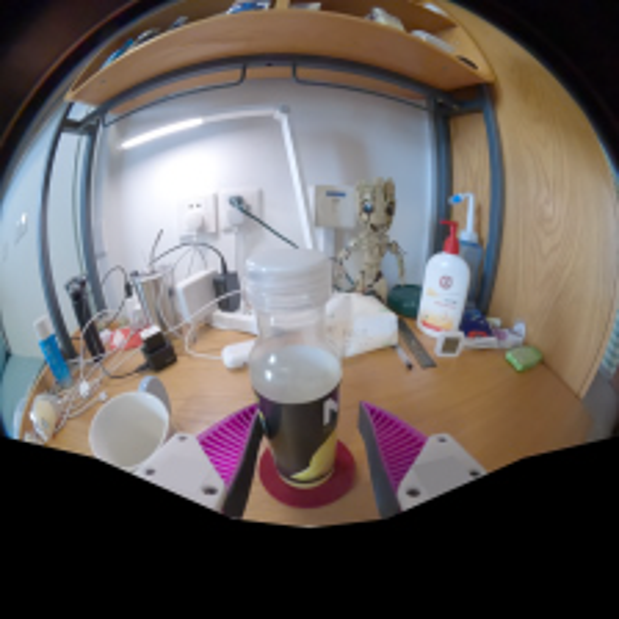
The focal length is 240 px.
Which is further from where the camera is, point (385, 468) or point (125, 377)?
point (125, 377)

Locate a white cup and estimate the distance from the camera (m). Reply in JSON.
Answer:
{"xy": [128, 424], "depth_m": 0.149}

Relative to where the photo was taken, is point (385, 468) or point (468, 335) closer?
point (385, 468)

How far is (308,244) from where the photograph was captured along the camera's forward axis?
1.432 ft

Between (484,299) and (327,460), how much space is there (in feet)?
1.498

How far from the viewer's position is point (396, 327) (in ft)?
1.095

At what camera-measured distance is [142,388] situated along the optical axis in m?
0.171

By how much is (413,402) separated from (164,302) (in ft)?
1.279

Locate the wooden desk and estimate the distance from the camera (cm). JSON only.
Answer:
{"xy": [471, 402], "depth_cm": 23.7}

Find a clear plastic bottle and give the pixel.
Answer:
(297,374)

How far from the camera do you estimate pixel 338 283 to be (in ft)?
1.649

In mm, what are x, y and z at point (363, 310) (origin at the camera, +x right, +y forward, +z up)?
(75, 340, -4)

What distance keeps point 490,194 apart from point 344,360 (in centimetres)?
43.0

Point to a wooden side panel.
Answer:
(567, 194)

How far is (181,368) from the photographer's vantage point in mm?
312

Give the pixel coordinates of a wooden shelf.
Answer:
(277, 51)

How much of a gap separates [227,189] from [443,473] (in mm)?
505

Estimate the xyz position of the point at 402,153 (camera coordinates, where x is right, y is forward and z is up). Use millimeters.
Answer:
(212, 447, 360)

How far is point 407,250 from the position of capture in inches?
21.56

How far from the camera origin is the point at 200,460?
0.244 feet

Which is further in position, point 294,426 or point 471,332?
point 471,332

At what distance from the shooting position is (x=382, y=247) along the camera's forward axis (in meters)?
0.391

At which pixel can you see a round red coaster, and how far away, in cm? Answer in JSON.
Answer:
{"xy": [310, 490], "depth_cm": 16.2}
